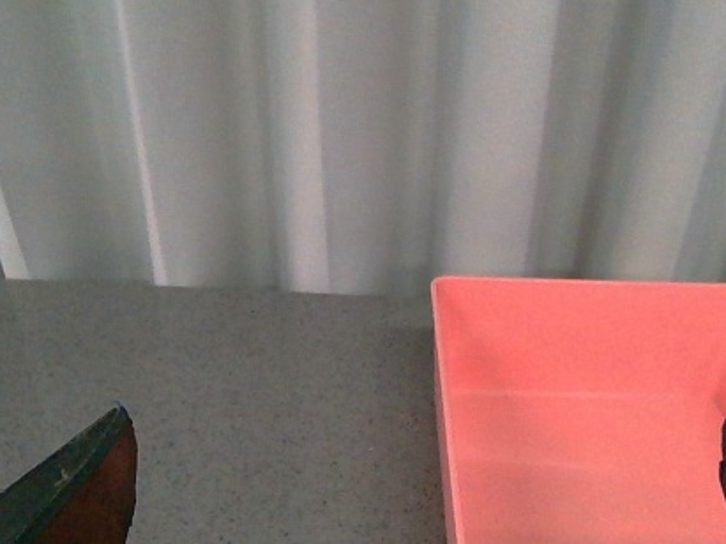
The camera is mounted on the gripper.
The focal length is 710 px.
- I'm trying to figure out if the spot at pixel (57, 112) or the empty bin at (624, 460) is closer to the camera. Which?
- Closer: the empty bin at (624, 460)
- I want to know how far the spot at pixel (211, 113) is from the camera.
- 64.1 cm, roughly.
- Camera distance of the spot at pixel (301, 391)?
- 56.8 cm, roughly.
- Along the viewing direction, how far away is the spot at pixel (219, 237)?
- The spot at pixel (219, 237) sits about 70.8 cm away.
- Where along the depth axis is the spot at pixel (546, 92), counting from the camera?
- 59.0 cm or so.
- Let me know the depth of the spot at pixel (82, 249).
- 72.9 cm or so.
